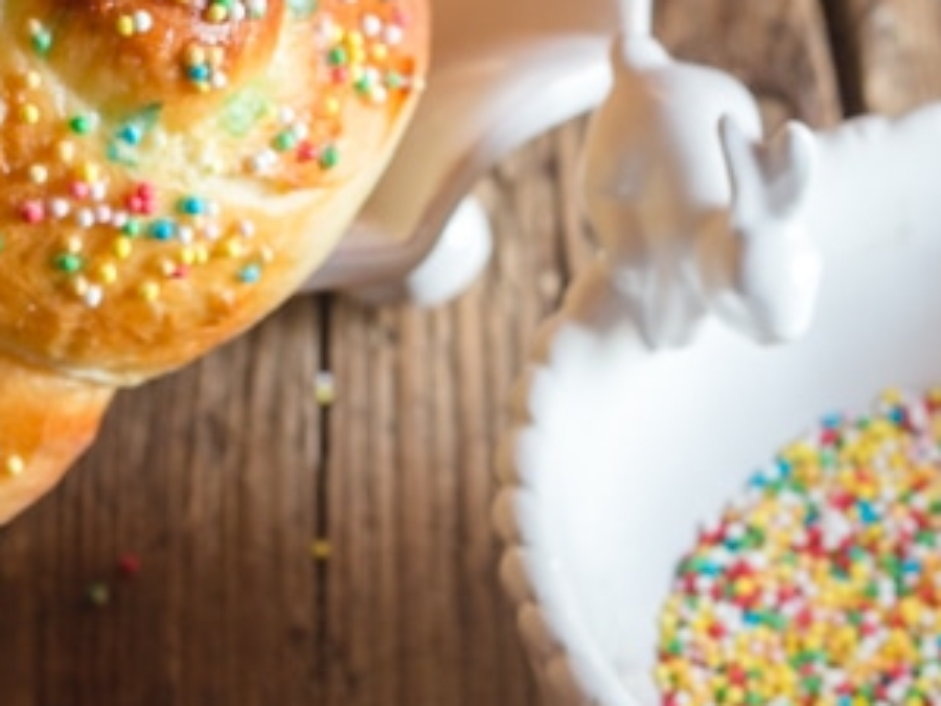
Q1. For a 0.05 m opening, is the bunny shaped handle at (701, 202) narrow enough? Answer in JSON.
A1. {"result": true}

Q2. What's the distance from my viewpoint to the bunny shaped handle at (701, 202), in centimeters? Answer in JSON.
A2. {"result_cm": 48.3}

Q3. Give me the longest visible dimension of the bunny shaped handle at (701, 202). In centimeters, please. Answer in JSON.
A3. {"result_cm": 3.4}

